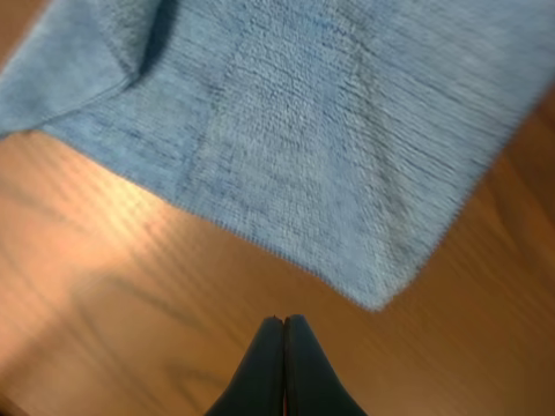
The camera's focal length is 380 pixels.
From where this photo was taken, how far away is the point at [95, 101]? 8.5 in.
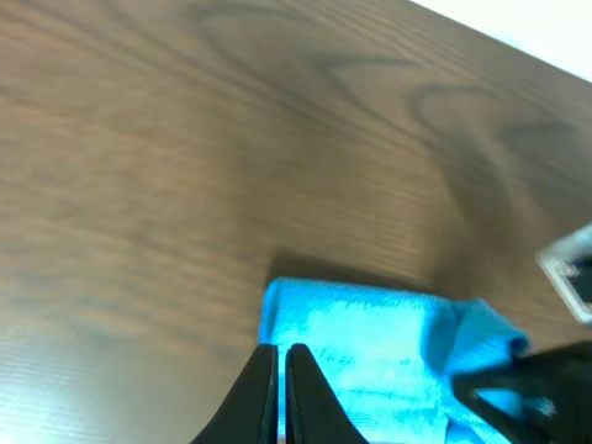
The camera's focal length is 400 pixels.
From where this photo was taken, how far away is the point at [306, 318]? 11.1 in.
